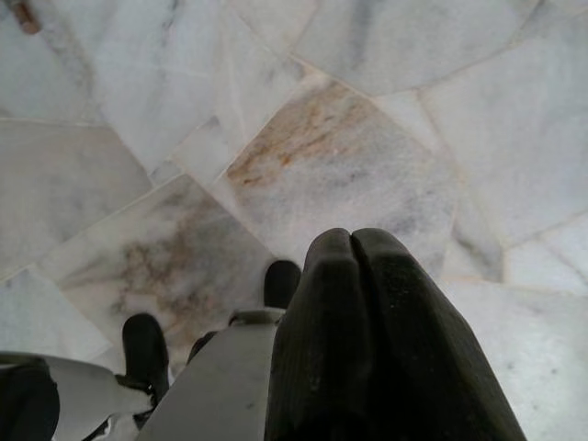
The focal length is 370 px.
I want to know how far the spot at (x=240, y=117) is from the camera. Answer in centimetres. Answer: Approx. 67.6 centimetres.
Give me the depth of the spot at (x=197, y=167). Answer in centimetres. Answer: Approx. 67.6 centimetres.
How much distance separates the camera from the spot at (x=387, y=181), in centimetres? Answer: Approx. 65.2 centimetres.
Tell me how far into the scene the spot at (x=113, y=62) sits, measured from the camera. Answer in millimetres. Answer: Approx. 701 millimetres.
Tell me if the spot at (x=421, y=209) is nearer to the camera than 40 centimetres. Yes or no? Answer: No.
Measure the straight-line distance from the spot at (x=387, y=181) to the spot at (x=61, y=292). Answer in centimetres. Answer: Approx. 62.2 centimetres.
